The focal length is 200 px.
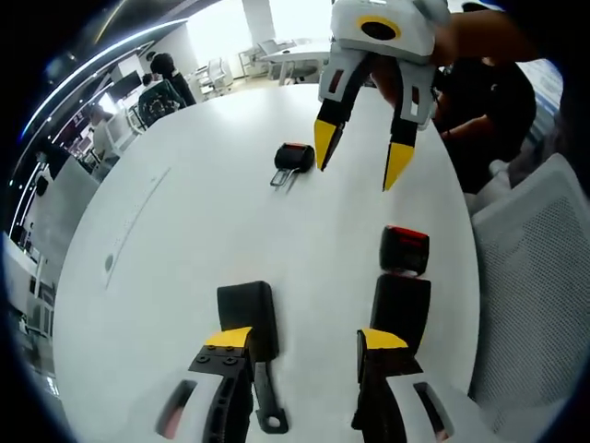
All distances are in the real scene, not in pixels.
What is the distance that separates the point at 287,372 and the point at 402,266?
148mm

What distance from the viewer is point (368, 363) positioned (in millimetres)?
67

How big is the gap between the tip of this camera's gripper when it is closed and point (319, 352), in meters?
0.064

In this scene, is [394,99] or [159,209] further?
[159,209]

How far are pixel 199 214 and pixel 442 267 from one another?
31.8 centimetres

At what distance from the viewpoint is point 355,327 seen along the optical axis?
0.535 ft

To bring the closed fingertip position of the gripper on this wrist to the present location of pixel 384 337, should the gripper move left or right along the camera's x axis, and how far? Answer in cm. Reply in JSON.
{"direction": "right", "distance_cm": 4.0}

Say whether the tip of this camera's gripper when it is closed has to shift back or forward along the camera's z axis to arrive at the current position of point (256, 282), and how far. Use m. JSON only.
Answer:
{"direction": "forward", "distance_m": 0.052}

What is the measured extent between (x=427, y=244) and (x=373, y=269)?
0.061 m

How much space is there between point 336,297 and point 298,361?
0.236ft

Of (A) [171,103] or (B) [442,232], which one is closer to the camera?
(B) [442,232]

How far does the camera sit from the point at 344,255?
0.199 metres

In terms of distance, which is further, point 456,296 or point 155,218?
point 155,218

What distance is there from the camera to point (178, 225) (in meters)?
0.242

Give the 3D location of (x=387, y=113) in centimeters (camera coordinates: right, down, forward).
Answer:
(18.3, -26.3, 33.6)

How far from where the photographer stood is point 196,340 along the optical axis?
16.6 centimetres

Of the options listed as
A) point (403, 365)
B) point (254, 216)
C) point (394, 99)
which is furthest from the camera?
point (254, 216)

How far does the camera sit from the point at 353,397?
129 mm

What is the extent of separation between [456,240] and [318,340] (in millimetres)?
202

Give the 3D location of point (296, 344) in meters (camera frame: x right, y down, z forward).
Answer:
(-0.007, 0.102, 0.161)

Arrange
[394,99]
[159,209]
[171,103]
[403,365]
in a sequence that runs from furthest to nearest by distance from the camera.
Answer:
1. [171,103]
2. [159,209]
3. [394,99]
4. [403,365]

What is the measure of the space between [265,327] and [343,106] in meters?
0.204

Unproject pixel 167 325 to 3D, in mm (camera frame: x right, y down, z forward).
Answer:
(-165, 110, 174)

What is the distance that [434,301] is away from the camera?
162mm

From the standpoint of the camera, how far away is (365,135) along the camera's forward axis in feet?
0.973

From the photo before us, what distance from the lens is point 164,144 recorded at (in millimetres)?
391

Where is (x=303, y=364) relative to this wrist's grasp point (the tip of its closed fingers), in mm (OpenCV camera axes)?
(-4, 61, 35)
